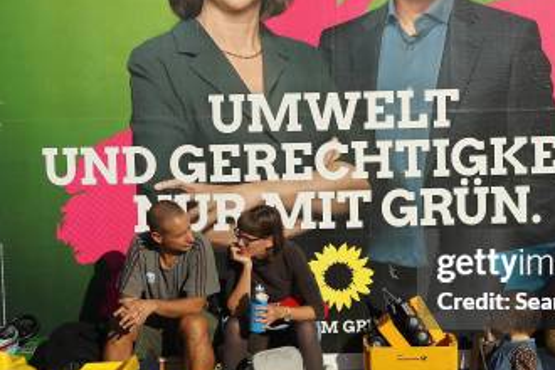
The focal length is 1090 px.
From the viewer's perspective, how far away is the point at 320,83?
23.5 ft

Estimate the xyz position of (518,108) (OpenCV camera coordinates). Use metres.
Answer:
(1.59, -0.50, 7.11)

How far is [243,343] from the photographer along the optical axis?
679 centimetres

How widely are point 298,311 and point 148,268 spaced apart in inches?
37.7

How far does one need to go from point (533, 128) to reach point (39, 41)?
3.29 m

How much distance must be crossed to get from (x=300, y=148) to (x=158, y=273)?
4.11 ft

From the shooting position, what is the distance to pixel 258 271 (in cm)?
700

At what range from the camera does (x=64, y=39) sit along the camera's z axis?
7140mm

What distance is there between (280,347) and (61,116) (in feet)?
6.96

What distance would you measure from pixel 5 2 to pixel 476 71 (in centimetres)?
310

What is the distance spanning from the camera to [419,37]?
713 centimetres

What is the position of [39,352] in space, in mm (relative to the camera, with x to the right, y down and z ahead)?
(-1555, 1094, 7217)

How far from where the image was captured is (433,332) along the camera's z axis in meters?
7.02

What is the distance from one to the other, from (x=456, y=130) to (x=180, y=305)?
2.13 metres

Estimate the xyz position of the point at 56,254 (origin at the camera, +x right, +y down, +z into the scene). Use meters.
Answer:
(-1.47, 0.46, 7.30)

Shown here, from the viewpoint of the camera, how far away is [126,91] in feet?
23.6

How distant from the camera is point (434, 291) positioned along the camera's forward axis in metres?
7.24

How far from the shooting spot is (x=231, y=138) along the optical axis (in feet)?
23.5
